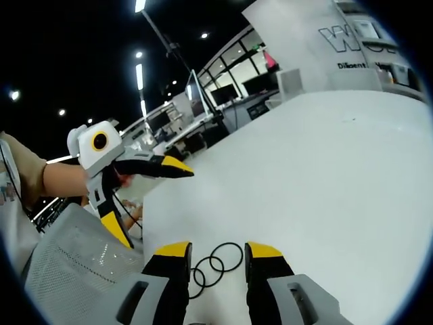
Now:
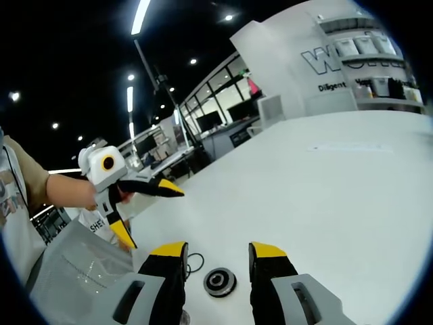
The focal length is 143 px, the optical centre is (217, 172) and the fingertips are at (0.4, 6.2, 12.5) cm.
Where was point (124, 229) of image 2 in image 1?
[116, 223]
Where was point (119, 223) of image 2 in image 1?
[111, 216]
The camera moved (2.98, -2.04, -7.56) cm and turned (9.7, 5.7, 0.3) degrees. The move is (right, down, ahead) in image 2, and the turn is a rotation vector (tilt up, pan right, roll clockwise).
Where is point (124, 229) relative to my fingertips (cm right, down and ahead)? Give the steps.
In image 1: (116, 223)
Lens distortion: too large to triangulate
Depth by eye ≈ 15.3 cm
Right of the camera ≈ -12.7 cm
Down from the camera ≈ 7.7 cm
From the fingertips = (right, down, depth) - fingertips = (-12.7, 7.7, 15.3) - (0.4, 6.2, 12.5) = (-13.1, 1.5, 2.8) cm
Between the fingers? no
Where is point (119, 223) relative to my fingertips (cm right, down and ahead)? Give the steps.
In image 1: (111, 216)
Lens distortion: large, but it has little effect on this depth
Corrected for the turn = (111, 216) rotated by (-9.7, -5.7, -0.3) degrees = (78, 250)
Disparity in x = 78 - 119 = -41 px
Pixels from centre = 78 - 217 = -139 px
Depth = (focal length * move right - pixels from centre * move ahead) / disparity = (143 * 2.98 - (-139) * (-7.56)) / (-41) = (426.14 - 1050.84) / (-41) = -624.7 / (-41) = 15.2 cm
Right of the camera ≈ -13.4 cm
Down from the camera ≈ 6.9 cm
From the fingertips = (right, down, depth) - fingertips = (-13.4, 6.9, 15.2) - (0.4, 6.2, 12.5) = (-13.8, 0.7, 2.7) cm
Between the fingers? no
